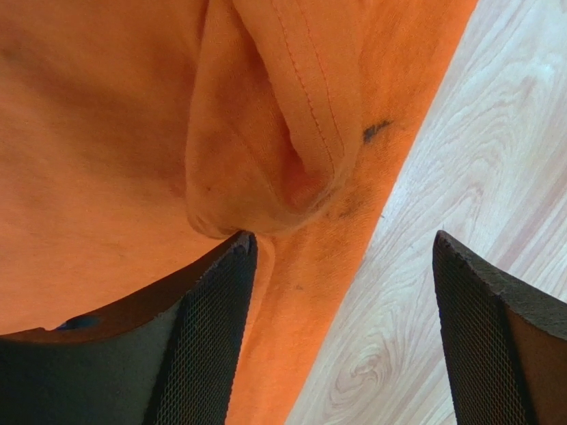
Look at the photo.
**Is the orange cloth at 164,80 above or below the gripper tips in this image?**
Above.

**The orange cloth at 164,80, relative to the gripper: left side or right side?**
Left.

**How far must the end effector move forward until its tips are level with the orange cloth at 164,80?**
28 mm.

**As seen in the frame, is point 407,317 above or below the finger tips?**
Below.

